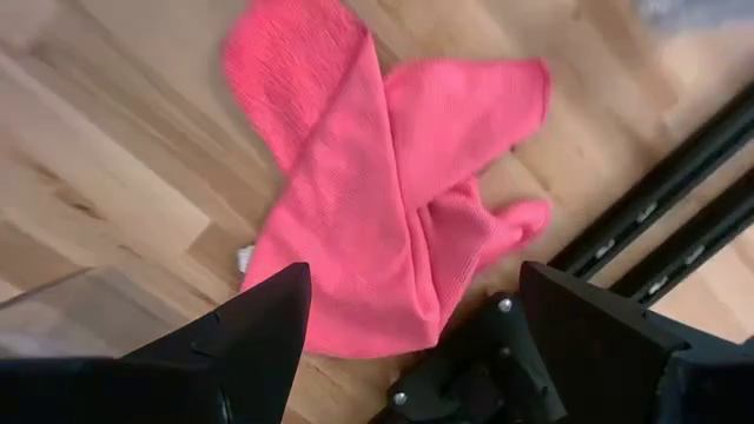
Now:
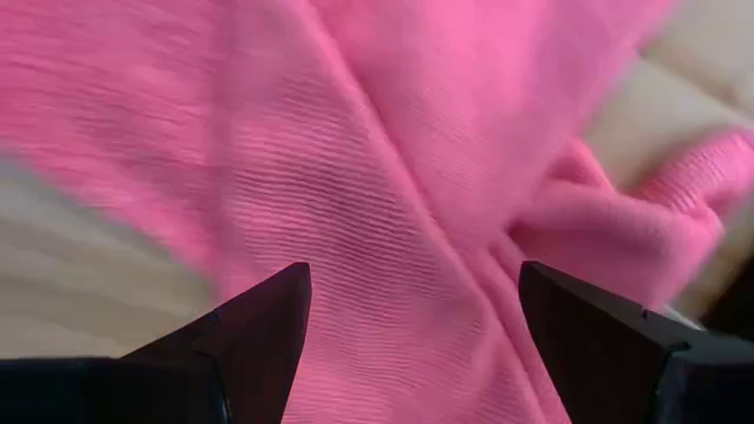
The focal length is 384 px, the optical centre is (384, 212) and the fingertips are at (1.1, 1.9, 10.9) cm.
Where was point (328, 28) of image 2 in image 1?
[385, 93]
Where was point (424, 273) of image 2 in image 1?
[386, 211]
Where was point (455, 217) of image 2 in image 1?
[408, 191]
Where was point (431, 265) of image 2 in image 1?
[390, 209]
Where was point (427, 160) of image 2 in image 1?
[408, 161]
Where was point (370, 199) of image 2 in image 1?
[376, 167]
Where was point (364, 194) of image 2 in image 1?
[374, 165]
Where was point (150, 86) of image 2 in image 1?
[303, 85]
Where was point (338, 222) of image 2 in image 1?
[360, 175]
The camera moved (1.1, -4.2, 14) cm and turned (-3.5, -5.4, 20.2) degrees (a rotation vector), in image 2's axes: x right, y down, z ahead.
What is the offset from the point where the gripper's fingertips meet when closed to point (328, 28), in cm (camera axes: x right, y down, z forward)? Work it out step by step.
In image 1: (385, 93)
Lens distortion: small
With the camera's turn undone = (385, 93) rotated by (3.5, 5.4, -20.2) degrees = (375, 68)
Shift in x = 375 - 328 = 47 px
Pixels from centre = 375 - 384 = -9 px
Depth = (focal length * move right - pixels from centre * move ahead) / shift = (384 * 1.1 - (-9) * 14) / 47 = (422.4 - (-126)) / 47 = 548.4 / 47 = 11.7 cm
Right of the camera = (x - centre x) * depth / focal length = (328 - 384) * 11.7 / 384 = -1.7 cm
Down from the camera = (y - centre y) * depth / focal length = (28 - 212) * 11.7 / 384 = -5.6 cm
From the fingertips = (right, down, depth) - fingertips = (-1.7, -5.6, 11.7) - (1.1, 1.9, 10.9) = (-2.8, -7.5, 0.8) cm
Is that point where the fingertips would close? no
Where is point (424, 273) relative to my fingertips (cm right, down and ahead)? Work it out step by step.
In image 1: (386, 211)
Lens distortion: small
With the camera's turn undone = (386, 211) rotated by (3.5, 5.4, -20.2) degrees = (417, 181)
Shift in y = 181 - 273 = -92 px
Pixels from centre = 181 - 212 = -31 px
Depth = (focal length * move down - pixels from centre * move ahead) / shift = (384 * (-4.2) - (-31) * 14) / (-92) = (-1612.8 - (-434)) / (-92) = -1178.8 / (-92) = 12.8 cm
Right of the camera = (x - centre x) * depth / focal length = (424 - 384) * 12.8 / 384 = 1.3 cm
Down from the camera = (y - centre y) * depth / focal length = (273 - 212) * 12.8 / 384 = 2.0 cm
From the fingertips = (right, down, depth) - fingertips = (1.3, 2.0, 12.8) - (1.1, 1.9, 10.9) = (0.2, 0.1, 1.9) cm
Is that point where the fingertips would close? no
